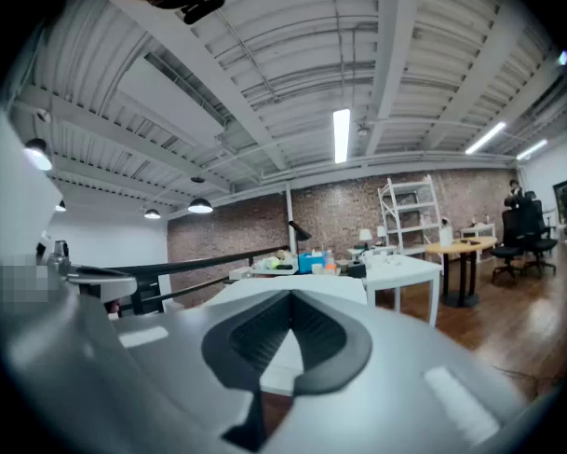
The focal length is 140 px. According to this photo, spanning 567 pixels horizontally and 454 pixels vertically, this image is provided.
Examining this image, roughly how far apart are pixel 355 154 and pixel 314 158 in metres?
1.011

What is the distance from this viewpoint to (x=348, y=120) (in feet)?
4.322

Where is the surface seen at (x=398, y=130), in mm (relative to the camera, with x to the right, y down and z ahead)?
(2320, -1949, 1983)

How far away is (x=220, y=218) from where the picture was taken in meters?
4.245

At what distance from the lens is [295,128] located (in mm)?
2154

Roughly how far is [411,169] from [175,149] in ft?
17.206

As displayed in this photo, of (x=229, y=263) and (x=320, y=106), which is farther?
(x=229, y=263)

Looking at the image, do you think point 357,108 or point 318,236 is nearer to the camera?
point 357,108

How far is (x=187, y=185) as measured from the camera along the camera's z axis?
3.883 meters

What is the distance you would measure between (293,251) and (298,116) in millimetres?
2683

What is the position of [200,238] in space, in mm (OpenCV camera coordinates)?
(-2868, 400, 4492)

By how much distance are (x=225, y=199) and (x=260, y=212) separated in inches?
53.61

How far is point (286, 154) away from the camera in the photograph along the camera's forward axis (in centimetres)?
291.6

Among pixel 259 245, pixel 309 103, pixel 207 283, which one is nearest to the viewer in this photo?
pixel 207 283

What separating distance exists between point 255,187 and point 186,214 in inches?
130.83

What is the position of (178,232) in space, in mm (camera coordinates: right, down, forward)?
(-4299, 256, 5021)

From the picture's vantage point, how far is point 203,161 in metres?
2.812

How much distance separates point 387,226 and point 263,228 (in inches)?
119.00

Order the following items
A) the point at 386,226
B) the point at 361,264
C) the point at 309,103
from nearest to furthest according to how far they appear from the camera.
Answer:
the point at 361,264 → the point at 309,103 → the point at 386,226

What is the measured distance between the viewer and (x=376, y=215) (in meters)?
2.752

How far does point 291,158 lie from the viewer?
3081mm

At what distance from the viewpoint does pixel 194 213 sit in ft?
15.580

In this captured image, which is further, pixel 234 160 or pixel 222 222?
pixel 222 222
